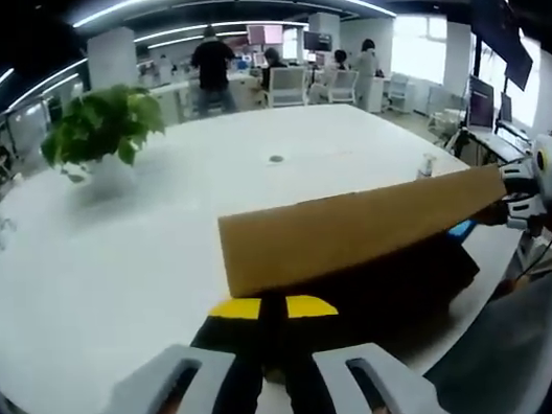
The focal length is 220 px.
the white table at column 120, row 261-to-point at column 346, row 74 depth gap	2.358 m.
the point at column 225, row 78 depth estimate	2.409 m.
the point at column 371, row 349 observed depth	0.058 m.
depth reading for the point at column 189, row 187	0.516 m.
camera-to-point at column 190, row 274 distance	0.322 m.
